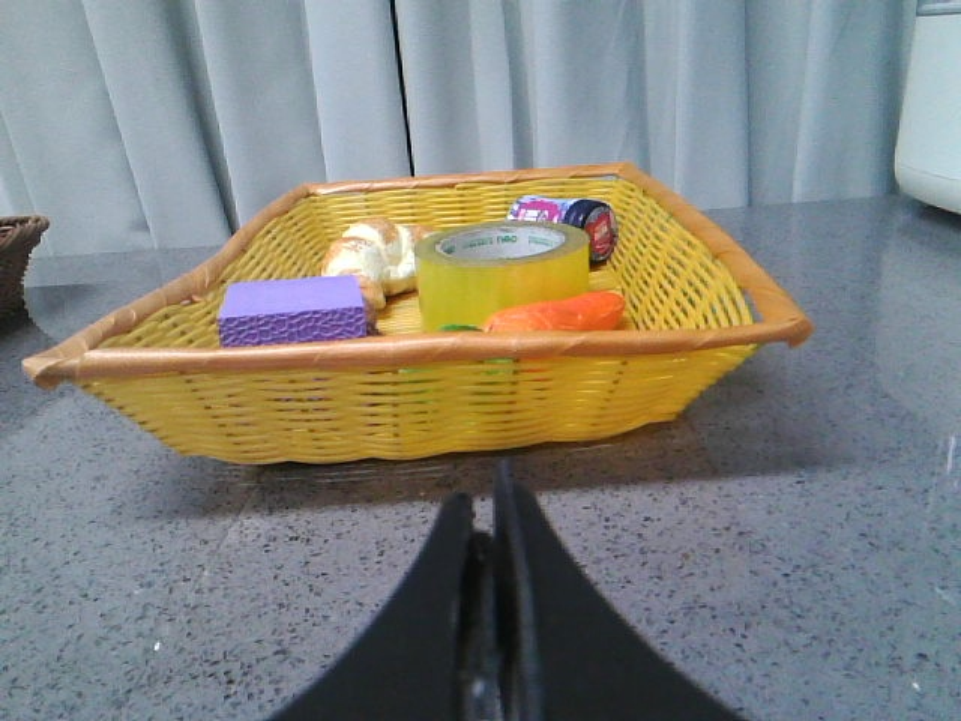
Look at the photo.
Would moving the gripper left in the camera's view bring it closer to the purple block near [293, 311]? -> yes
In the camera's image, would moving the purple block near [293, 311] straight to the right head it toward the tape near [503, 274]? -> yes
